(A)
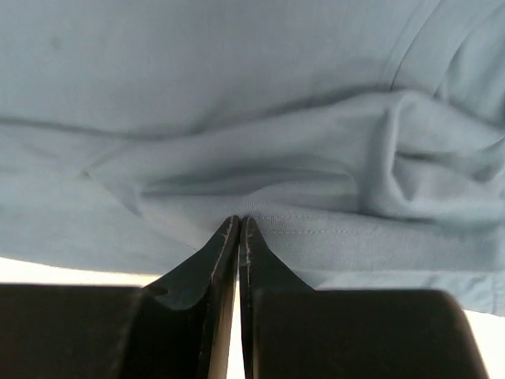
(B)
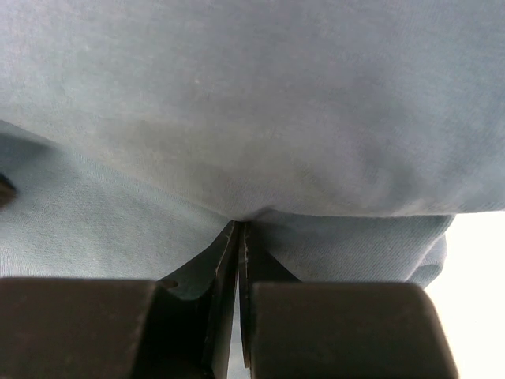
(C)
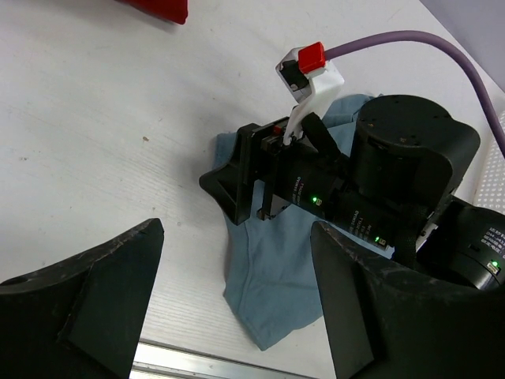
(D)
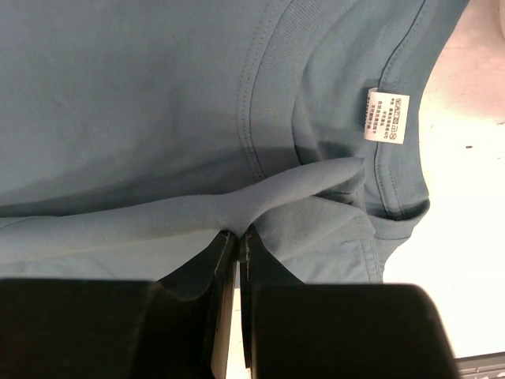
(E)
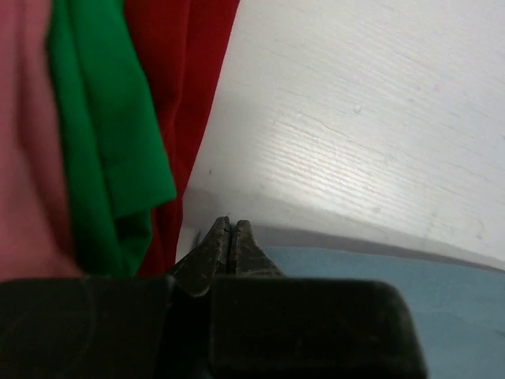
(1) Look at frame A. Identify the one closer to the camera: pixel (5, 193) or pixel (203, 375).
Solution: pixel (203, 375)
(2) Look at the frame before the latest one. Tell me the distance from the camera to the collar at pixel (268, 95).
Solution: roughly 161mm
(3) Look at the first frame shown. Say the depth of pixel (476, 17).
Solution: roughly 161mm
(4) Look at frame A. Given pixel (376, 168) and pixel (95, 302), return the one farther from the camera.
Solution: pixel (376, 168)
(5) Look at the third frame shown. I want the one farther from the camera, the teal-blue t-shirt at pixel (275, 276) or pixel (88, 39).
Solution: the teal-blue t-shirt at pixel (275, 276)
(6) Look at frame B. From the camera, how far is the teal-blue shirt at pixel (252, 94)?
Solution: roughly 124mm
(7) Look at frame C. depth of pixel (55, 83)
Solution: roughly 316mm
